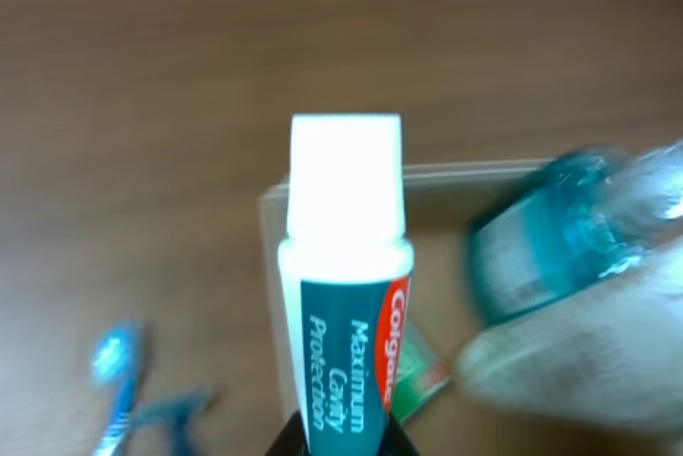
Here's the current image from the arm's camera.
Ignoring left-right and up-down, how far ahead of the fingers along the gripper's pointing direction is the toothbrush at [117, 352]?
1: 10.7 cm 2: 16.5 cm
2
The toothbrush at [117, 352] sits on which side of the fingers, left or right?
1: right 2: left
2
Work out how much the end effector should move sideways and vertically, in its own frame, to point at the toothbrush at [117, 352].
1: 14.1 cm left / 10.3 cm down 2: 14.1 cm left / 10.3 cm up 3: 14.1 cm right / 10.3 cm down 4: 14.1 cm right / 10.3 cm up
1
